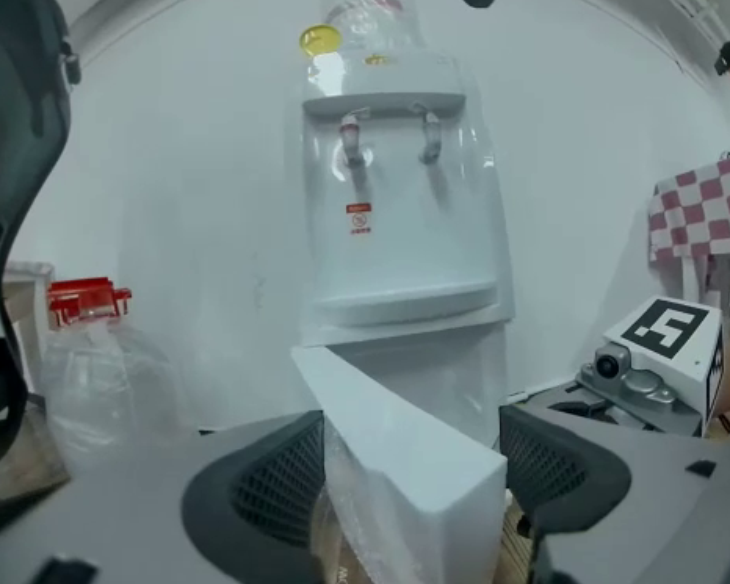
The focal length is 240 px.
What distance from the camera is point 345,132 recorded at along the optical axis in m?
0.270

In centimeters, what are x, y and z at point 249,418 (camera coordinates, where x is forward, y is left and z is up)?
(62.6, 34.6, -36.2)

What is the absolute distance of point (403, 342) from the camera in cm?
33.3

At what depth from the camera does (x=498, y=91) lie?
0.537 m

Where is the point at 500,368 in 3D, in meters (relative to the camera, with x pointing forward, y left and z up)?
(0.325, -0.213, -0.124)

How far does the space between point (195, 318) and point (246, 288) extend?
0.194 meters

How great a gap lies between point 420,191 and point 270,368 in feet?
1.856

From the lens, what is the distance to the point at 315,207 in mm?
316

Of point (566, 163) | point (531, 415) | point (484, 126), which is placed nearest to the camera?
point (531, 415)

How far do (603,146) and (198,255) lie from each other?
136.8 centimetres

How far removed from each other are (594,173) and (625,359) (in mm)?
843

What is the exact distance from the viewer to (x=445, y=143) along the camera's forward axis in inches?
12.12

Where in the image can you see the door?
(409, 508)

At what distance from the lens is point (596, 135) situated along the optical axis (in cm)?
50.5

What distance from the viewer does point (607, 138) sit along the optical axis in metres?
0.500

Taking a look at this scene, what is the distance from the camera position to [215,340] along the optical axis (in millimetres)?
622

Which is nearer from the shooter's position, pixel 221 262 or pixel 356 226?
pixel 356 226

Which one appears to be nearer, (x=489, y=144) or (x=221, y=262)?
(x=489, y=144)
